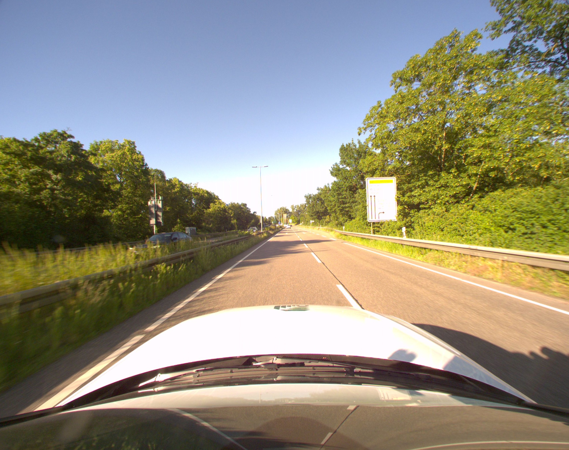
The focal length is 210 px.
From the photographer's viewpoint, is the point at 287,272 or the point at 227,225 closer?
the point at 287,272

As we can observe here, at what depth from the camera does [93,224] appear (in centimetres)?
1926

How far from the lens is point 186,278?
6108mm

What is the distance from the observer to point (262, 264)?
8.31 metres

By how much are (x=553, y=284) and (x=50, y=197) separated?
2388 centimetres

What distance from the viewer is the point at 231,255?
34.8 feet

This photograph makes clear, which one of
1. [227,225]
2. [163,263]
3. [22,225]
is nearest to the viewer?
[163,263]

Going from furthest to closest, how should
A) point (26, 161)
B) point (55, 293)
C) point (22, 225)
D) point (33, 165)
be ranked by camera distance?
point (33, 165)
point (26, 161)
point (22, 225)
point (55, 293)

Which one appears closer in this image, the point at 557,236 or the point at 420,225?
the point at 557,236

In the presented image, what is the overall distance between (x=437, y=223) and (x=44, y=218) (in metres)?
24.9

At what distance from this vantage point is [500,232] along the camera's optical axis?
26.9 ft

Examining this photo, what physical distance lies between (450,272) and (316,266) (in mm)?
4065

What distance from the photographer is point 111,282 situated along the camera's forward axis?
13.5 feet

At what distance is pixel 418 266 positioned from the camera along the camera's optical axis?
724 cm

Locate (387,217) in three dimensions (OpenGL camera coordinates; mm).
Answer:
(7307, 440, -15678)

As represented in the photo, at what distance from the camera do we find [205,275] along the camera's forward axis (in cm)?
658

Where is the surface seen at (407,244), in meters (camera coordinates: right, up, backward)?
(5.63, -0.95, -10.09)

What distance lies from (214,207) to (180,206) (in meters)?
15.5

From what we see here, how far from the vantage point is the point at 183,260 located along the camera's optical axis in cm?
745

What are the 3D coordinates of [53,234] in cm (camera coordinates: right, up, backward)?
(-1739, -79, -1578)

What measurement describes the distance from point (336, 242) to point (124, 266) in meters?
14.5

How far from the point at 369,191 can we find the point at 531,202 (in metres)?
9.09
